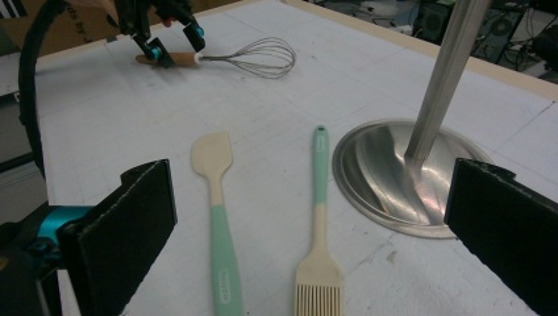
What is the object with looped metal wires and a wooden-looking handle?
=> A whisk
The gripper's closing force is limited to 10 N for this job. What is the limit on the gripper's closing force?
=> The gripper's closing force is limited to 10 N.
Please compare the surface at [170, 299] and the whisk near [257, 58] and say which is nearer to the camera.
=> The surface at [170, 299]
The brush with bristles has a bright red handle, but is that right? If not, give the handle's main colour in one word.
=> Green
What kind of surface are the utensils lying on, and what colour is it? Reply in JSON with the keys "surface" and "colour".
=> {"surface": "table", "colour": "white"}
